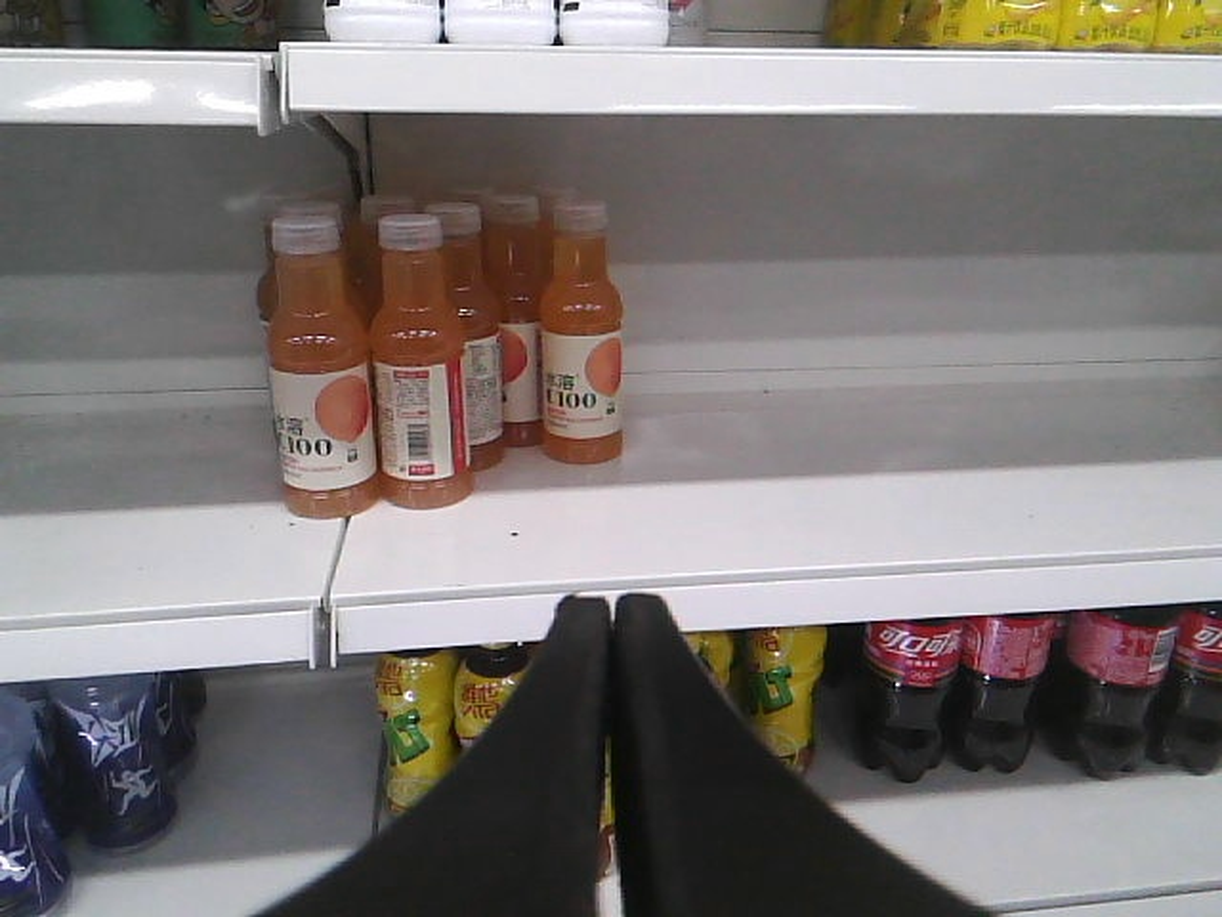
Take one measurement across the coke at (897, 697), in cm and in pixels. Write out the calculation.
Physical size ≈ 6.7 cm
Edge pixels: (860, 695), (941, 701)
Apparent size = √((941 − 860)² + (701 − 695)²) = 81 px
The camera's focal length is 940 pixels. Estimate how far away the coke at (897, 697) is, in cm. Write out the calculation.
Depth = focal length × physical size ÷ apparent size = 940 × 6.7 ÷ 81 = 77.8 cm
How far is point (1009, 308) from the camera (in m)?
0.918
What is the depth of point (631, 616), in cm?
10.8
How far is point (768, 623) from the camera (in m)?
0.587
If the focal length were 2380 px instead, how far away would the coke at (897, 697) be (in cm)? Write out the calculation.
Depth = focal length × physical size ÷ apparent size = 2380 × 6.7 ÷ 81 = 196.9 cm
